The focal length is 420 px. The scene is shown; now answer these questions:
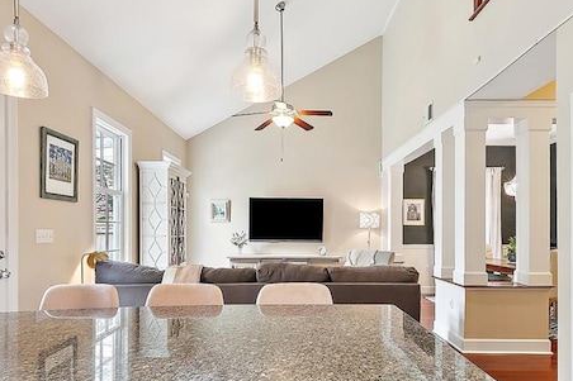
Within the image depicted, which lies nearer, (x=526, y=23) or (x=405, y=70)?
(x=526, y=23)

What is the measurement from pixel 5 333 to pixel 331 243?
649cm

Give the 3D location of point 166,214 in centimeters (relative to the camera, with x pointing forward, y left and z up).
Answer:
(571, 161, -33)

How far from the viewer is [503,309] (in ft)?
12.8

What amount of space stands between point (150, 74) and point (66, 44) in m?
1.19

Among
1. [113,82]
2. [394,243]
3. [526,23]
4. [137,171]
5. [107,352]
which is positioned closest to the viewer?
[107,352]

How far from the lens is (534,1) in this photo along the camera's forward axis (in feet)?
9.51

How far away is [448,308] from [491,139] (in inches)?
163

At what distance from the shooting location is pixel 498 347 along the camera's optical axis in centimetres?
389

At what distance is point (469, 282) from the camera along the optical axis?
3959 millimetres

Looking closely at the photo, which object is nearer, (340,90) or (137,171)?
(137,171)

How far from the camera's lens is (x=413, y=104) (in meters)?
5.70

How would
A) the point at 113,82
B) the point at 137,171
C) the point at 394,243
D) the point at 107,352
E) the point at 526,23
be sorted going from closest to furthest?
the point at 107,352
the point at 526,23
the point at 113,82
the point at 137,171
the point at 394,243

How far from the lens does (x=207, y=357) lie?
1187 mm

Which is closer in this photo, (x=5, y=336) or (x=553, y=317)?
(x=5, y=336)

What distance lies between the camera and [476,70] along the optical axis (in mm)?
3753

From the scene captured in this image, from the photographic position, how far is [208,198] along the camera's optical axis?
7868 mm

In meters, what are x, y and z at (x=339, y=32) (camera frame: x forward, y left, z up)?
(6.78, -0.83, 2.49)

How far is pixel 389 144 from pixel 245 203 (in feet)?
9.14

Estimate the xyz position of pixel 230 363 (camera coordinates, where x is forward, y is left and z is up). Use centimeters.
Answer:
(113, 15, -48)

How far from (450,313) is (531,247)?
3.37ft

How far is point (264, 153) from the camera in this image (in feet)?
25.8

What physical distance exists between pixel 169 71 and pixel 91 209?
1869 millimetres
